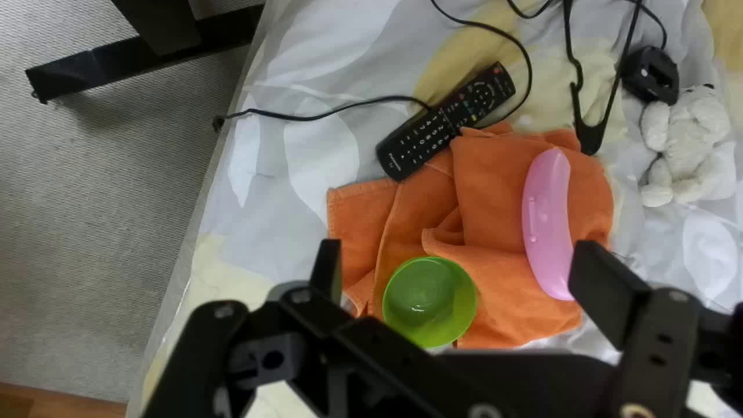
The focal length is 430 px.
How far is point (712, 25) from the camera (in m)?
0.68
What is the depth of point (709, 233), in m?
0.75
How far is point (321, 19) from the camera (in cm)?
50.4
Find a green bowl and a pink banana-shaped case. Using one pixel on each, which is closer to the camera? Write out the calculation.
Green bowl: at (430, 302), depth ≈ 57.8 cm
Pink banana-shaped case: at (547, 223), depth ≈ 47.9 cm
Compare the depths: 47.9 < 57.8
Answer: pink banana-shaped case
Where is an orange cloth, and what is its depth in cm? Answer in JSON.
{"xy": [487, 191], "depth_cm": 52.2}
